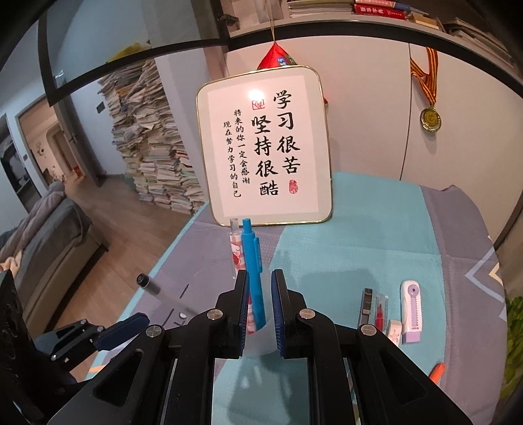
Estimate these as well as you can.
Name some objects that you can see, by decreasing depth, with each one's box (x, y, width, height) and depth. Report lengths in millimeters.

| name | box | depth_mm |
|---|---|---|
| paper stack | [99, 60, 106, 153] | 917 |
| white framed calligraphy sign | [196, 66, 136, 160] | 268 |
| white eraser | [387, 319, 15, 27] | 156 |
| blue pen | [242, 219, 24, 111] | 146 |
| gray marker | [136, 273, 64, 49] | 100 |

